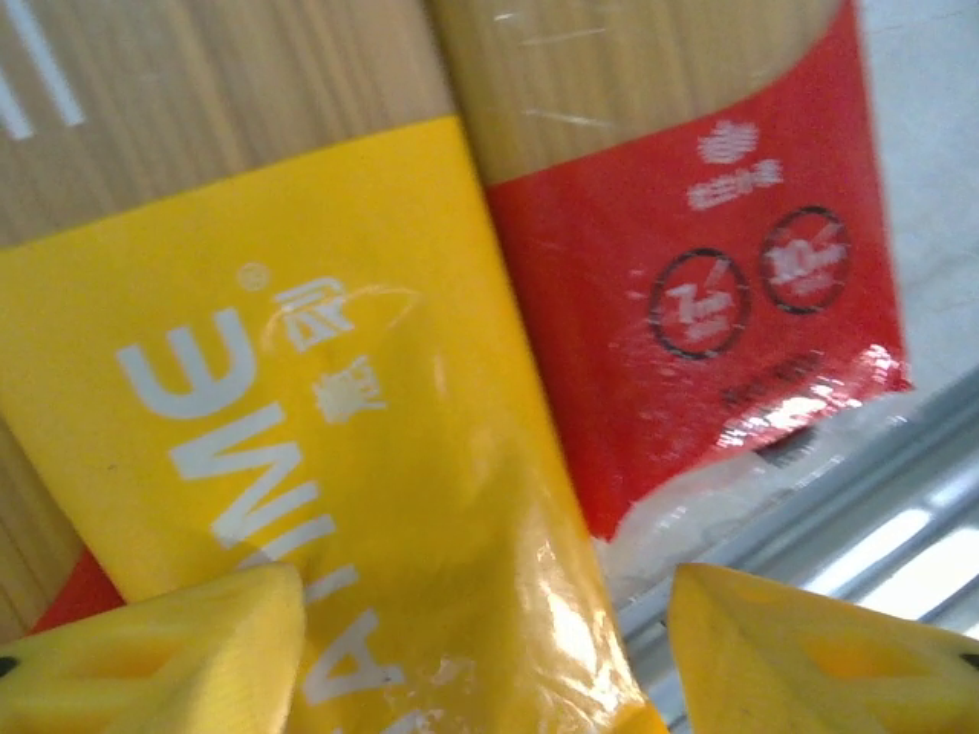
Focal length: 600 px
In the photo, do the fingertips sit to the right or to the left of the red pack near x=701, y=266?
Answer: left
Based on this camera view, which vertical direction (up or down) moves the gripper away from the red pack near x=701, y=266?
Answer: down
In the camera frame, which vertical direction should the end effector take to reach the yellow spaghetti pack near x=266, y=363: down or up?
Answer: up
The yellow spaghetti pack near x=266, y=363 is where the red pack near x=701, y=266 has to end up. Which way does it move, left or right?
Answer: left
